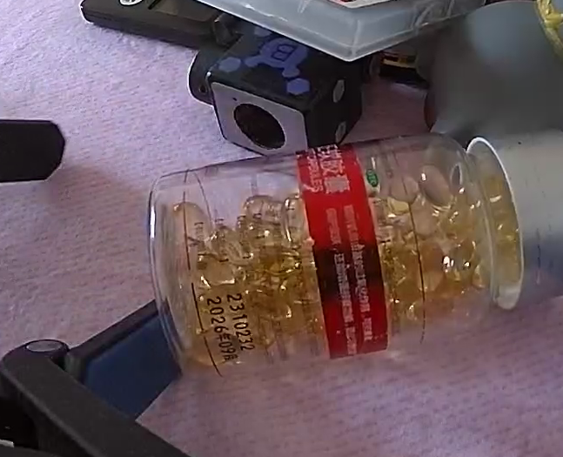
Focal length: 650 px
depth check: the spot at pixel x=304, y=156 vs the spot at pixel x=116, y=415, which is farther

The spot at pixel x=304, y=156.

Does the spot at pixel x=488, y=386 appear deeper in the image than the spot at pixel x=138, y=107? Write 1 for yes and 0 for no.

0

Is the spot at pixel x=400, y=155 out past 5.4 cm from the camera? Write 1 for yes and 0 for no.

1

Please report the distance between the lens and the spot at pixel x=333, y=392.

14.7 cm.

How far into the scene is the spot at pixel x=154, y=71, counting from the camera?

22.7 cm.

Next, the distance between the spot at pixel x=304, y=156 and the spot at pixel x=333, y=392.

5.4 cm.

